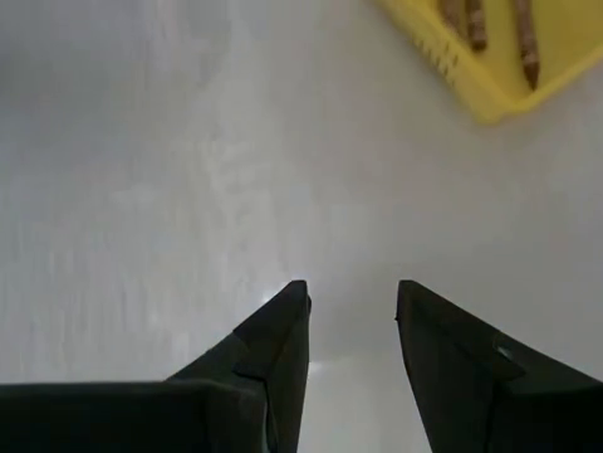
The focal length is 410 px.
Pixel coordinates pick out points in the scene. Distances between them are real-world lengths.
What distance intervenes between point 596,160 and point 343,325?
0.509ft

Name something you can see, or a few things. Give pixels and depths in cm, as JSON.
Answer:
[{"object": "yellow tray", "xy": [513, 50], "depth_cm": 21.7}]

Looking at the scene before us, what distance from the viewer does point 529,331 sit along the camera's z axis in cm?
19.2

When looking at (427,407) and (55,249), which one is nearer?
(427,407)

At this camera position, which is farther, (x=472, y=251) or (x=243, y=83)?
(x=243, y=83)

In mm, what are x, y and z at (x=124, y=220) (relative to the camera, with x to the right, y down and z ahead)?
(-104, -3, 243)

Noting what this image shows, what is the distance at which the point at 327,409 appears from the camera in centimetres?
20.1

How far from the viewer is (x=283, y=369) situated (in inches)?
2.73

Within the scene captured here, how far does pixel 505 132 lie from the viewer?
21.4cm

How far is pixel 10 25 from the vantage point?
28.7 cm

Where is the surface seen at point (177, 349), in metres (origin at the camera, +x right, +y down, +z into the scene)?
(-0.067, 0.066, 0.221)

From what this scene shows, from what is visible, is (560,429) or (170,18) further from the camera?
(170,18)

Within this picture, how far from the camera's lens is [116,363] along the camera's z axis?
8.90 inches

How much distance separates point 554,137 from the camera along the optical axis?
0.21 meters

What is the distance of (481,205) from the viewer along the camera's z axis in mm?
208

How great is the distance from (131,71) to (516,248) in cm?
25.1

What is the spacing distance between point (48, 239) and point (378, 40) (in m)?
0.23

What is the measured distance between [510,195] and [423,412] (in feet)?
0.51
